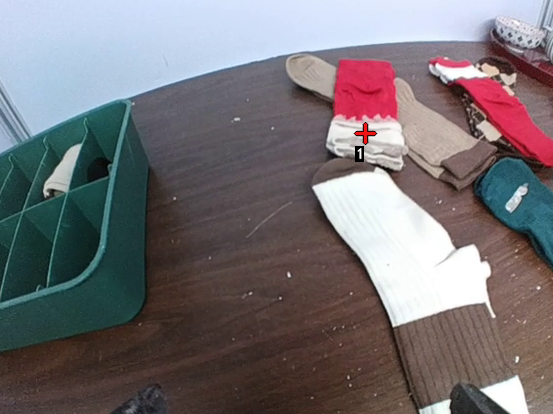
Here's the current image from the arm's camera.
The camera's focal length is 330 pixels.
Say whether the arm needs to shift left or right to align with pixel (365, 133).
Right
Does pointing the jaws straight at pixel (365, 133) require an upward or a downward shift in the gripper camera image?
Up
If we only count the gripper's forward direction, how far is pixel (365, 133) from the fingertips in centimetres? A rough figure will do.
About 29 centimetres
